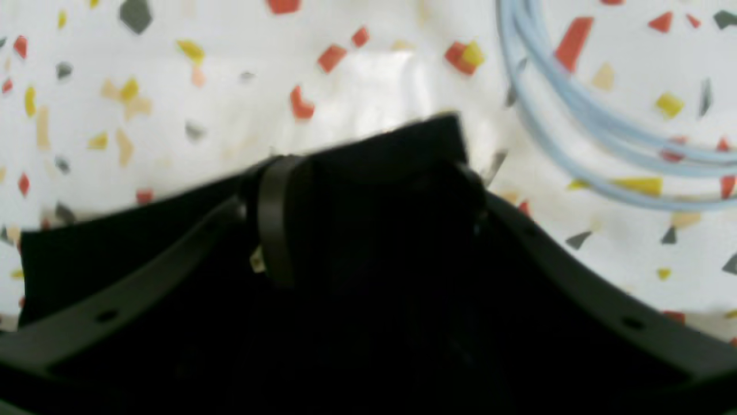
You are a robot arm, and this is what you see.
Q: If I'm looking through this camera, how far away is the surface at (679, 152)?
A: About 4.1 in
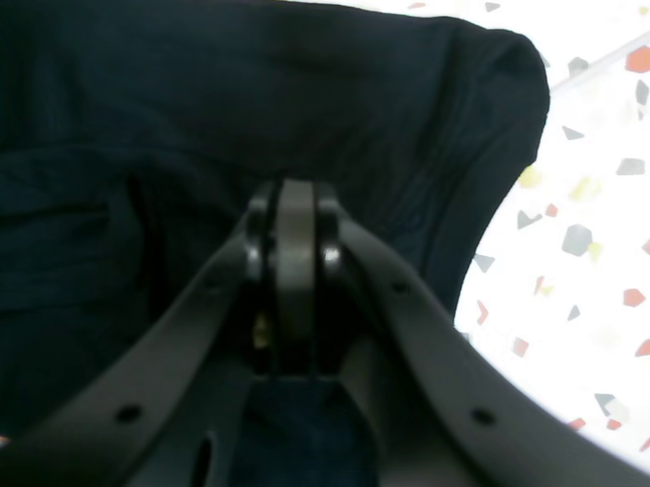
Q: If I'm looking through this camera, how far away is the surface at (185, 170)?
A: About 7.2 in
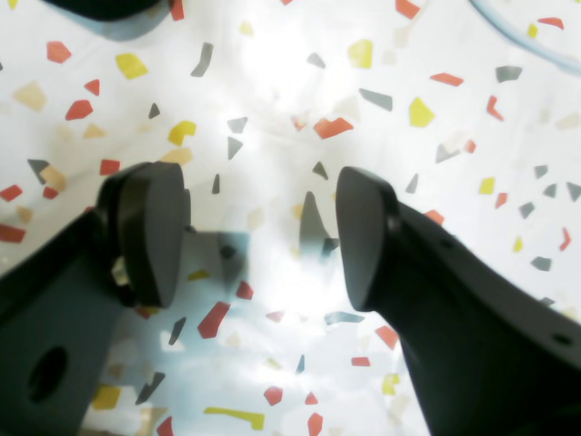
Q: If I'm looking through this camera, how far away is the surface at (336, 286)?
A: About 6.4 in
